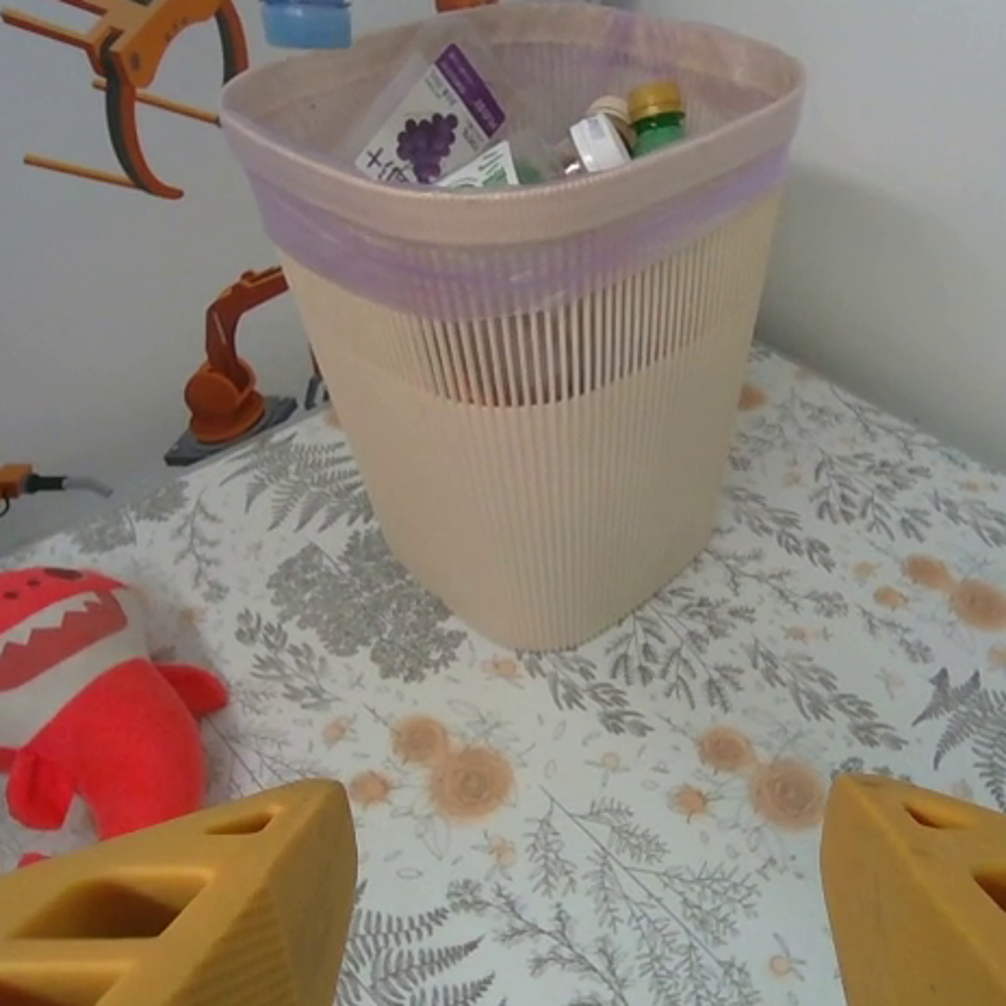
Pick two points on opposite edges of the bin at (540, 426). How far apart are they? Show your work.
Physical size ~ 25.6 cm
Edges: (331, 390), (776, 214)
Size in pixels = sqrt((776 - 331)**2 + (390 - 214)**2) = 479 px
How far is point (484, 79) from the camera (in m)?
0.52
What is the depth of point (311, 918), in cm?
8.1
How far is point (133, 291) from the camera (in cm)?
64.9
